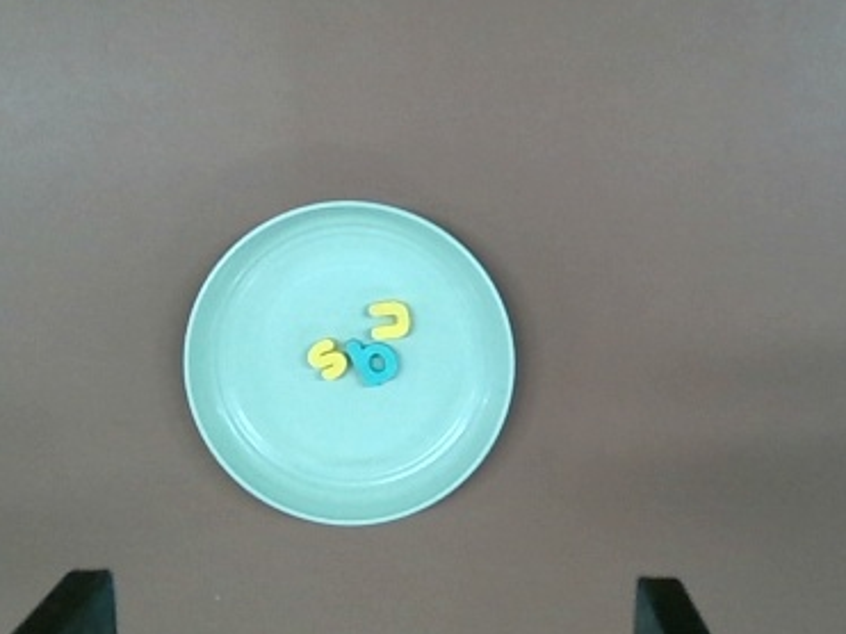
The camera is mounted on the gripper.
the green plate at [254, 432] separation from fingertips (centimeters): 40.6
